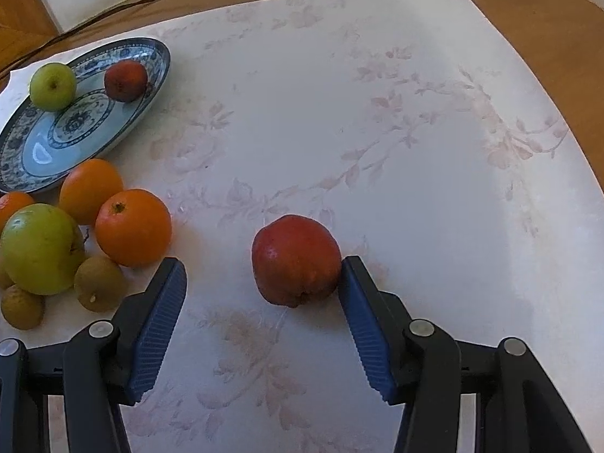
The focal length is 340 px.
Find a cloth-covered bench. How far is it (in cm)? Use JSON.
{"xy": [453, 139], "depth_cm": 14.8}
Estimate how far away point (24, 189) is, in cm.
18.6
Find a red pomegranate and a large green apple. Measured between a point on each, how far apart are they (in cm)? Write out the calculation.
Red pomegranate: at (297, 260), depth ~ 10.7 cm
Large green apple: at (41, 249), depth ~ 12.3 cm
Offset across the image ~ 11.0 cm
Depth offset = 12.3 - 10.7 = 1.6 cm
Straight-line distance = sqrt(offset across the image**2 + depth offset**2) = sqrt(11.0**2 + 1.6**2) = 11.1 cm
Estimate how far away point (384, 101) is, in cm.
17.5
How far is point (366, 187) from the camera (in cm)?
14.5
